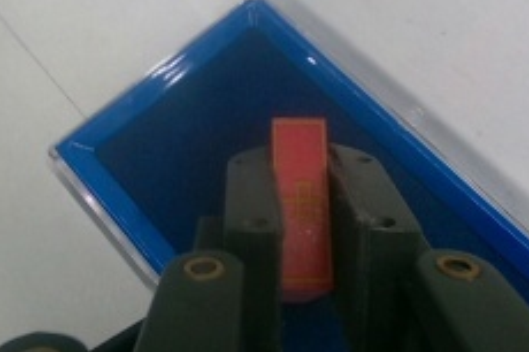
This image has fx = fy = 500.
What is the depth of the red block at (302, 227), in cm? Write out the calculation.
Physical size ≈ 3.6 cm
Endpoints: (299, 117), (305, 299)
Apparent size = √((305 − 299)² + (299 − 117)²) = 182 px
Depth = focal length × physical size / apparent size = 500 × 3.6 / 182 = 9.9 cm
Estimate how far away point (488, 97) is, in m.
0.172
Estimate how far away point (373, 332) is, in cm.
7.7
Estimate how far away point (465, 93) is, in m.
0.173
